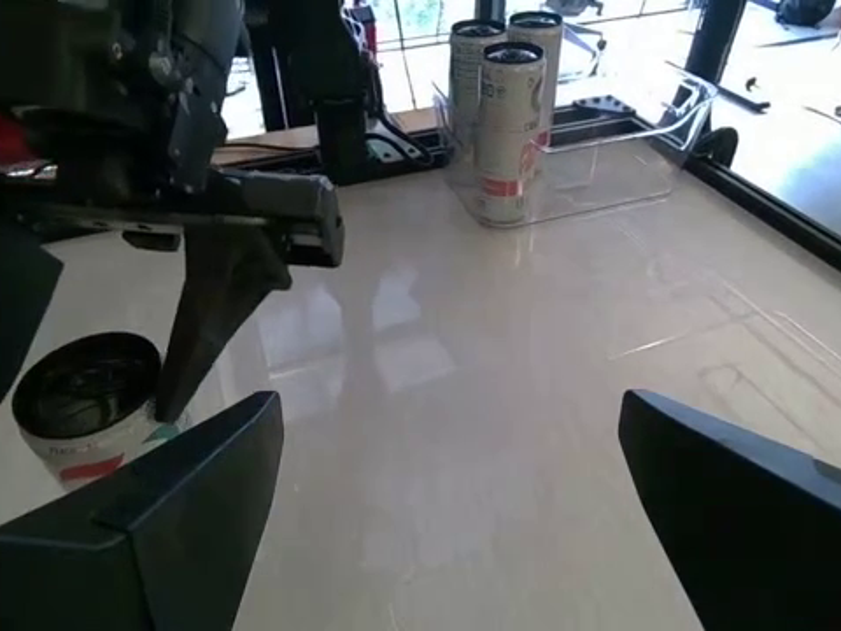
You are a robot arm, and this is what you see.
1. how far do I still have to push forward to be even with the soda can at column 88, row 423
0.084 m
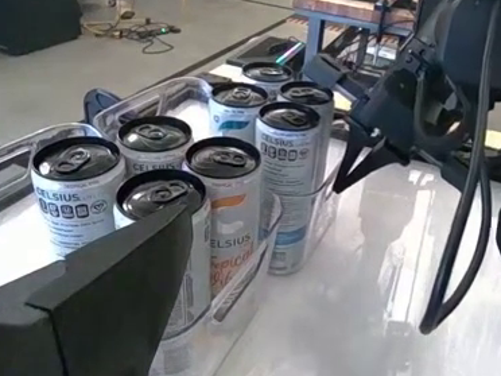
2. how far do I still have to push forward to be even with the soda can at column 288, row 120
0.259 m
